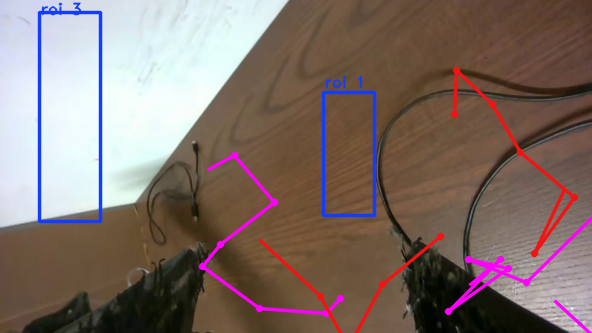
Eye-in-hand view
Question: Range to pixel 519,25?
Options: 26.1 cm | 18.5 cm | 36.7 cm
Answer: 26.1 cm

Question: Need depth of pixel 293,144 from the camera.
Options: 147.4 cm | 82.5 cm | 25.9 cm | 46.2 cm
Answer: 46.2 cm

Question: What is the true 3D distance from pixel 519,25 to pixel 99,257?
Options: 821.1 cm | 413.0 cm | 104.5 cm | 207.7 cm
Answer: 104.5 cm

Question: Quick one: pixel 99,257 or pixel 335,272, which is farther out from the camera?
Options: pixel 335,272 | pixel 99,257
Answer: pixel 99,257

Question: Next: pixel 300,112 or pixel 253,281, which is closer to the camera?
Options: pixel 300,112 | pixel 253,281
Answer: pixel 300,112

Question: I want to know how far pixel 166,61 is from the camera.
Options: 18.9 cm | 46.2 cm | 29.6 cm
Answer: 46.2 cm

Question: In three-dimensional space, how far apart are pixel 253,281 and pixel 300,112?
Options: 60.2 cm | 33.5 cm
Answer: 33.5 cm

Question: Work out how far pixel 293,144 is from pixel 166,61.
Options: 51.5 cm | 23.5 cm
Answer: 23.5 cm

